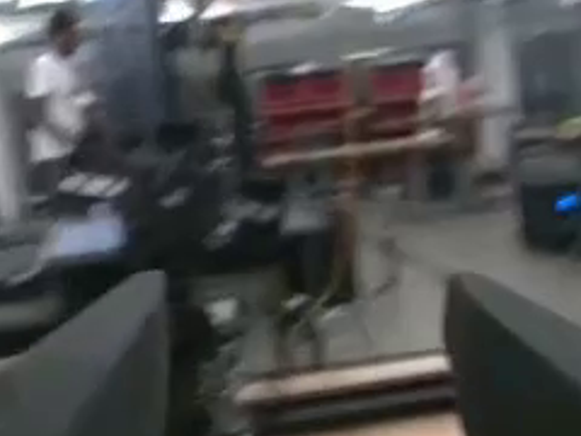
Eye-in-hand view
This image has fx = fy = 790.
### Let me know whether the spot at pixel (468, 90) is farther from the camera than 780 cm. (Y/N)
N

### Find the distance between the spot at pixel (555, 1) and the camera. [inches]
190.5 in

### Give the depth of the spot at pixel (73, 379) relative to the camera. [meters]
0.071 m

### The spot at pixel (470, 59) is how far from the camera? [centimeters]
487.2 cm

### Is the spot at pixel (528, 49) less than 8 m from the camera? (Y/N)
Y

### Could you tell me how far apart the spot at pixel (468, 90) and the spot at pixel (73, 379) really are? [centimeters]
501.6 cm

